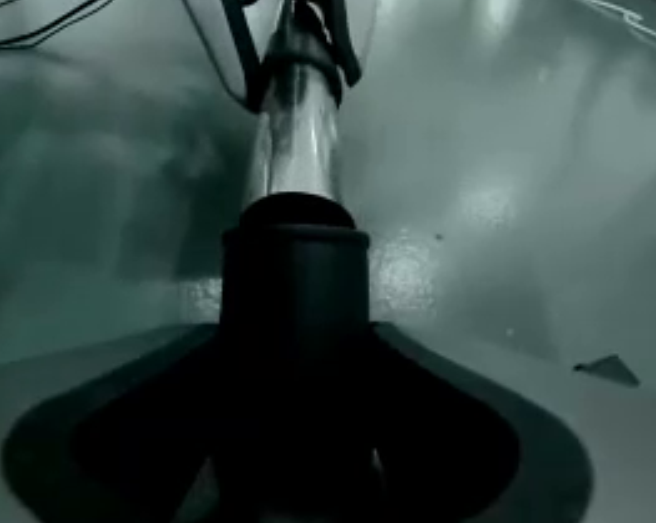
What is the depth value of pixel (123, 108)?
Approximately 26.1 centimetres.
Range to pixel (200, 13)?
Approximately 16.0 centimetres.
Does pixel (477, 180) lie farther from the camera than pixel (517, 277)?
Yes.
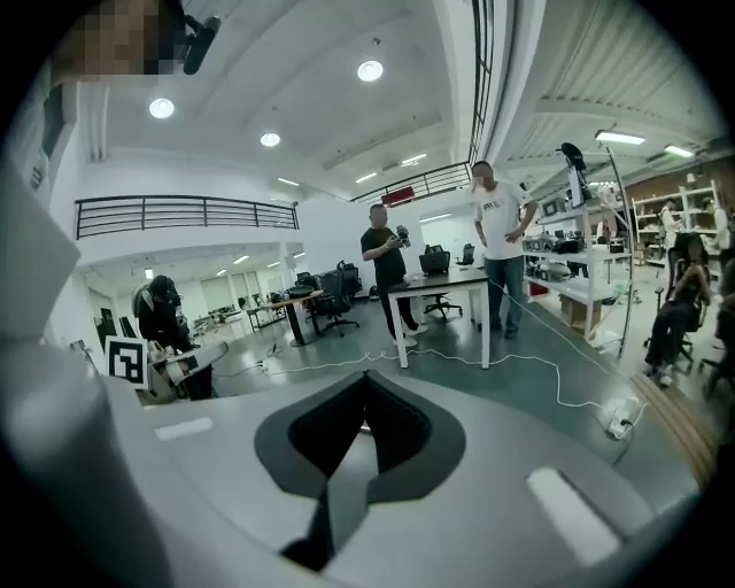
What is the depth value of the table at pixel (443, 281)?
Approximately 128.5 centimetres.
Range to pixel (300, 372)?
Approximately 178.8 centimetres.
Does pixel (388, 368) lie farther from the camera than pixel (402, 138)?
No.
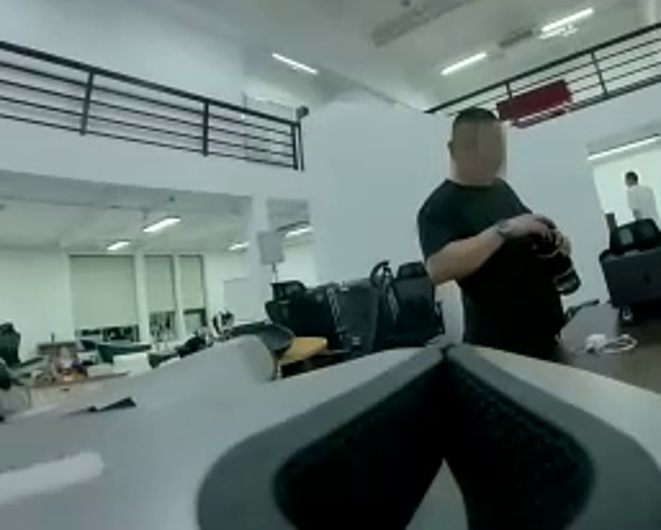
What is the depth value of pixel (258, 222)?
Approximately 528.7 centimetres.
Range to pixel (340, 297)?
Approximately 447.3 centimetres.
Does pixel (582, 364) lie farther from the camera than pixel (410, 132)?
No.
